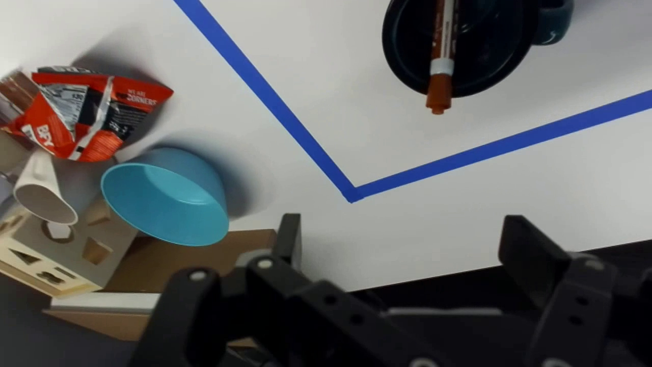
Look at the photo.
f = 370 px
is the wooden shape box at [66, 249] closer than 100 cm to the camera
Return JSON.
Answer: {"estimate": true}
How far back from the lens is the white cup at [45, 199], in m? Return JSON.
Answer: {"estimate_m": 0.508}
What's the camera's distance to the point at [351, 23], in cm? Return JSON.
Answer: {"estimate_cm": 35.9}
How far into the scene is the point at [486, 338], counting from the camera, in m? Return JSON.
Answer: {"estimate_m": 0.087}
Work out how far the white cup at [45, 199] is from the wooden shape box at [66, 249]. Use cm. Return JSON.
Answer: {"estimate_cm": 8.8}
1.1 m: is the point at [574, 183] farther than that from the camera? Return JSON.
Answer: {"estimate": false}
